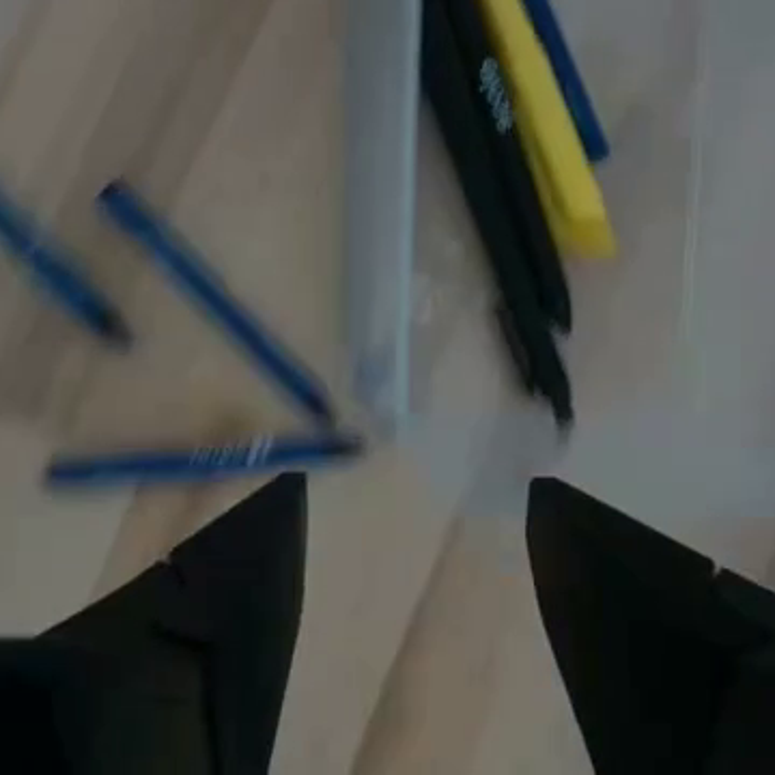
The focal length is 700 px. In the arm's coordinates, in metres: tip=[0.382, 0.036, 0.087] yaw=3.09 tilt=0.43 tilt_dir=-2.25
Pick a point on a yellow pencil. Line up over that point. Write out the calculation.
Yellow pencil: at (547, 130)
Where the gripper would land: (314, 458)
Gap right in the picture ~ 0.068 m
Gap up in the picture ~ 0.097 m
Picture right, in the arm's axes = (cos(yaw), sin(yaw)) = (cos(3.09), sin(3.09)) = (-0.999, 0.052)
Picture up, in the arm's axes = (-sin(yaw), cos(yaw)) = (-0.052, -0.999)
Move = gap right * picture right + gap up * picture up = 0.068 * (-0.999, 0.052) + 0.097 * (-0.052, -0.999) = (-0.073, -0.093) m
New position = tip + move = (0.382, 0.036) + (-0.073, -0.093) = (0.309, -0.057) m
Length of the move = sqrt((-0.073)**2 + (-0.093)**2) = 0.118 m
Lined up already (within 0.02 m)? 0.118 >= 0.02, so no
